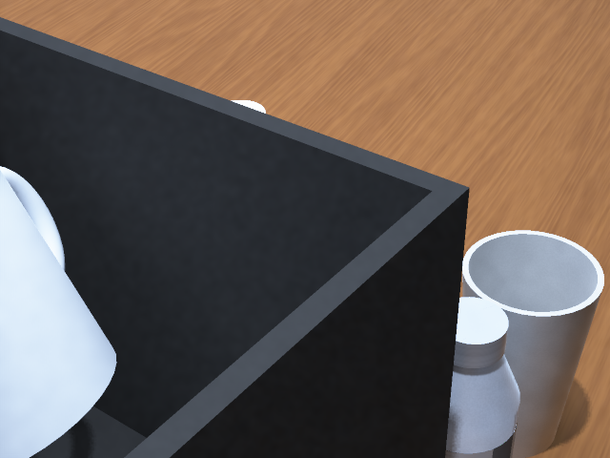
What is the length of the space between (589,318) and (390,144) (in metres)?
0.333

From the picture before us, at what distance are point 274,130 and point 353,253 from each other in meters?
0.054

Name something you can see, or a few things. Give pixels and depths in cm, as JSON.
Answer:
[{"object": "cup", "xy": [538, 336], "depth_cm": 49.1}]

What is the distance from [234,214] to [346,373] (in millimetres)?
117

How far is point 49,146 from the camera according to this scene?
0.485 meters

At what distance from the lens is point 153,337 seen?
1.669 ft

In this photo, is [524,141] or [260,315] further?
[524,141]

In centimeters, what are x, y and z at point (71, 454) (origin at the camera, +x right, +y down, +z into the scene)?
(-12.1, 11.7, 55.3)

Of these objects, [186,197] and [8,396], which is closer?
[8,396]

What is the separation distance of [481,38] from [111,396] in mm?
536

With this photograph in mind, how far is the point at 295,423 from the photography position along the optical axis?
0.312 metres

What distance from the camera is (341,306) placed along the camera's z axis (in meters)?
0.310

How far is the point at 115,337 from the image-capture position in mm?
531

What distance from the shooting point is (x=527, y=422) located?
53.1 centimetres

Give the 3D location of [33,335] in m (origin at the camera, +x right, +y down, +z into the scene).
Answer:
(-0.097, 0.038, 0.380)

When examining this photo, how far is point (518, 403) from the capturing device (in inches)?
17.85

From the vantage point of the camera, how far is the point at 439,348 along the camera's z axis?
1.269 feet

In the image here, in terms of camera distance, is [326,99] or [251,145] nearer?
[251,145]
